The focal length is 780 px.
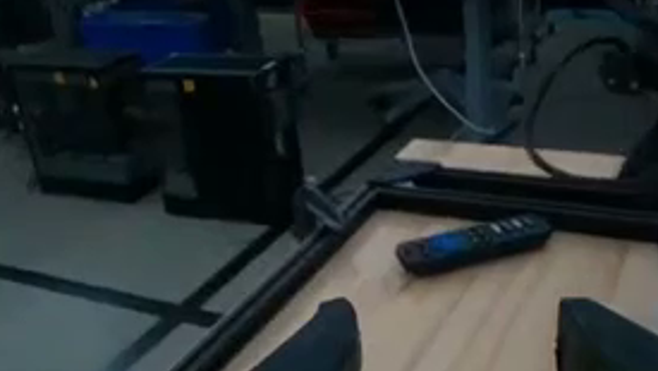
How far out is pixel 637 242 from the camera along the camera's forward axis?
66.1cm

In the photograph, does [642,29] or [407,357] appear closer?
[642,29]

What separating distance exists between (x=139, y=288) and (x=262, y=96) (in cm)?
70.7

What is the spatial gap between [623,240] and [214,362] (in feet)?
1.201

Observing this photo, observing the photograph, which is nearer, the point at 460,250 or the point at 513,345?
the point at 513,345

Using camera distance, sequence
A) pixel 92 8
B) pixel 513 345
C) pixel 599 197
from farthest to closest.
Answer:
pixel 92 8
pixel 599 197
pixel 513 345

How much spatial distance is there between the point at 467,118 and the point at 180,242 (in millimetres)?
1250

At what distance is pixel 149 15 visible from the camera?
3.320 meters

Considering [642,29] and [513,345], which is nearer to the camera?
[642,29]

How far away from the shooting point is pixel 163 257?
100.46 inches

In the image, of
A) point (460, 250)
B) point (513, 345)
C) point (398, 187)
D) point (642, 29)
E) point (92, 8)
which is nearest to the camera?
point (642, 29)

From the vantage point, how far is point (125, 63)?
2.846 metres

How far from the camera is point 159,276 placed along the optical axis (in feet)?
8.000

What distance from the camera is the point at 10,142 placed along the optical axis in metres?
3.706

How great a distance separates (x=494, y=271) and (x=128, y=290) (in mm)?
1905

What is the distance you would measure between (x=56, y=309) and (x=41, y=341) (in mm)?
154

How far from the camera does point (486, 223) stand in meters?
0.686

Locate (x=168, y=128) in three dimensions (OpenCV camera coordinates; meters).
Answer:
(-0.576, -0.207, 2.858)

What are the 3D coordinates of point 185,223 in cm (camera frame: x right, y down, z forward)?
(-50.0, 13.6, 275.7)

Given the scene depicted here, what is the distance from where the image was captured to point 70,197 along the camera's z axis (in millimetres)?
3082

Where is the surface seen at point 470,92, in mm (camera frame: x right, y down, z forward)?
(559, -366, 3036)

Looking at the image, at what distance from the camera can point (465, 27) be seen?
2.894 m

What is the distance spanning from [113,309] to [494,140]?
5.179ft
